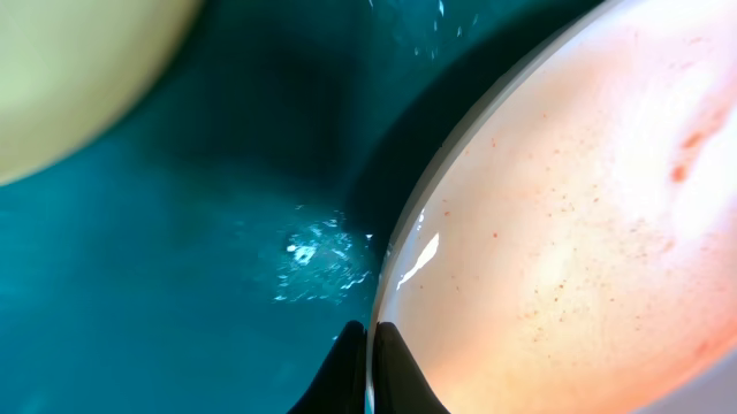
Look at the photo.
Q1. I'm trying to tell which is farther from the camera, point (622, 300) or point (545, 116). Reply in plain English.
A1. Checking point (622, 300) against point (545, 116), the farther from the camera turns out to be point (622, 300).

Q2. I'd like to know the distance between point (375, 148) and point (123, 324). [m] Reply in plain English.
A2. Between point (375, 148) and point (123, 324), the distance is 0.104 m.

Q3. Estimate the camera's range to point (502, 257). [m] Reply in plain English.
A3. By my estimate, point (502, 257) is 0.123 m from the camera.

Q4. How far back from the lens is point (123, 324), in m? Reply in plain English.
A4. Relative to the camera, point (123, 324) sits at a depth of 0.125 m.

